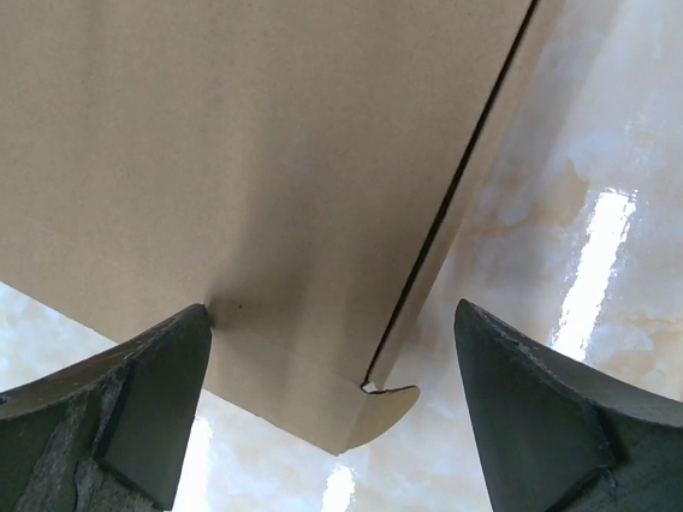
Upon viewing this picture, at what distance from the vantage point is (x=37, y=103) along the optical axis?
6.17 inches

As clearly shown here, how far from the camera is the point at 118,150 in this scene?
155 mm

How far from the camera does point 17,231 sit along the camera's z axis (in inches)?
6.71

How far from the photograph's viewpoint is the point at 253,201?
146 mm

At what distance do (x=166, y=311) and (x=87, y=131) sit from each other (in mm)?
66

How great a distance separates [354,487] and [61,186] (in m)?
0.157

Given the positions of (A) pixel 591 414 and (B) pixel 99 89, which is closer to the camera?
(A) pixel 591 414

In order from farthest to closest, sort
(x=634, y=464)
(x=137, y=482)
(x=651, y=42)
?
(x=651, y=42) → (x=137, y=482) → (x=634, y=464)

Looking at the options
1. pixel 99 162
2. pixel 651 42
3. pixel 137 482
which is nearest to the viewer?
pixel 137 482

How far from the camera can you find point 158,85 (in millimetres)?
149

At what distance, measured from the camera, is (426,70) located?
0.128 meters

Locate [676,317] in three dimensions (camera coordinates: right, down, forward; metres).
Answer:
(0.105, 0.019, 0.146)

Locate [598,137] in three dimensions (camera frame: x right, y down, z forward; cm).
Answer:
(7.8, -3.6, 14.1)

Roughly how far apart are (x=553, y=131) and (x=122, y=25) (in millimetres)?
140

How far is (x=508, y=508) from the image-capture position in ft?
0.344

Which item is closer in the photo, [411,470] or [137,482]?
[137,482]

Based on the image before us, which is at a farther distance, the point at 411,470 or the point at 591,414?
the point at 411,470

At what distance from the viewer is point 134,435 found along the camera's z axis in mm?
93

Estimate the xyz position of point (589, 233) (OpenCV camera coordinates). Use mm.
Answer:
(78, -7, 147)

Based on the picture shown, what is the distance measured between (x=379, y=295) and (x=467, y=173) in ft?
0.143

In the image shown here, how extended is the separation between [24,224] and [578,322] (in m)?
0.196

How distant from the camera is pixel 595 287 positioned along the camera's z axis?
15.0 cm

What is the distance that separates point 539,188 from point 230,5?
11.1 cm
